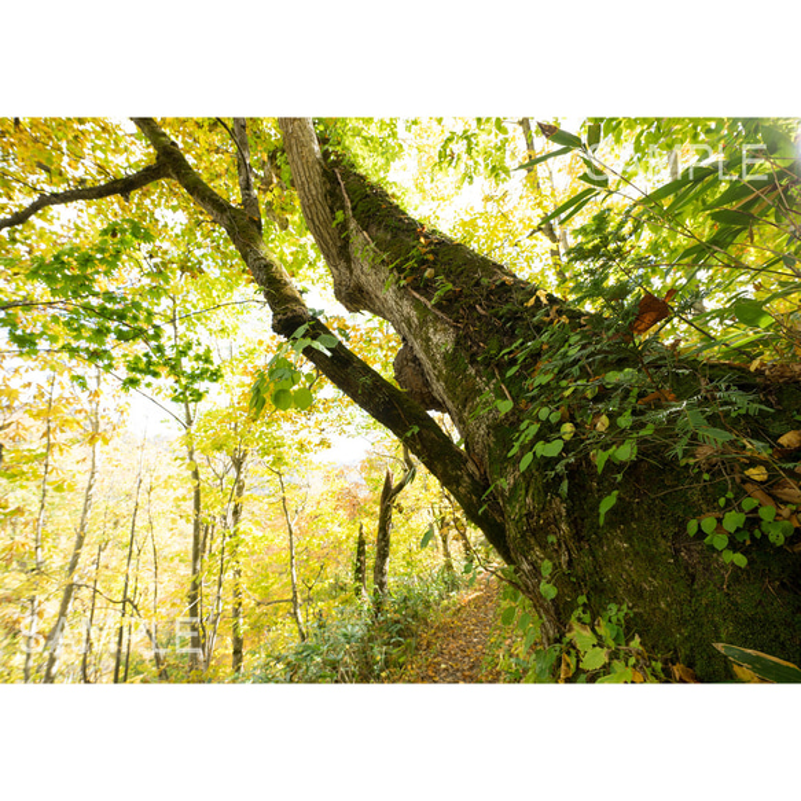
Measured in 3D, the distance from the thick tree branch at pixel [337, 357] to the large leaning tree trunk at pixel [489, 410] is 0.76 meters.
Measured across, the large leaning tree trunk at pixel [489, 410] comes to 0.85 meters.
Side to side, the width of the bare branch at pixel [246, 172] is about 0.09 meters.
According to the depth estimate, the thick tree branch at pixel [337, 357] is 1.85 meters from the camera.
